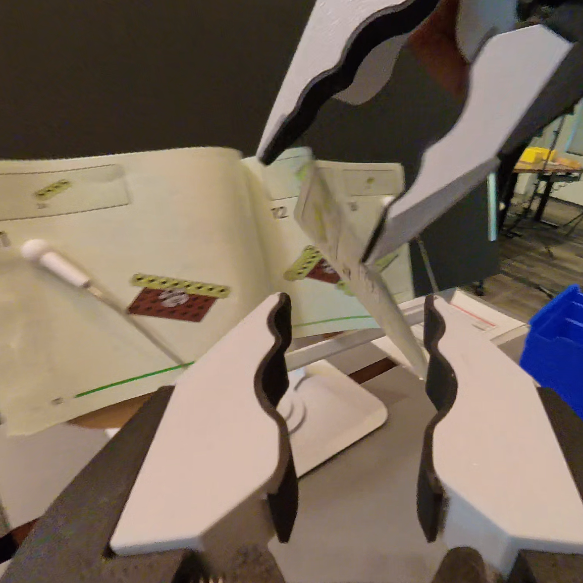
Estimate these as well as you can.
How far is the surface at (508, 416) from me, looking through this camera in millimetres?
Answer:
76
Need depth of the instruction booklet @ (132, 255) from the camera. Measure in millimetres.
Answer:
195
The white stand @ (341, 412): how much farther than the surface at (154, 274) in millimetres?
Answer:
194
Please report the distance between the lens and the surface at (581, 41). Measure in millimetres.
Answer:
129
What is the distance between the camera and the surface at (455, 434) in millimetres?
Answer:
73
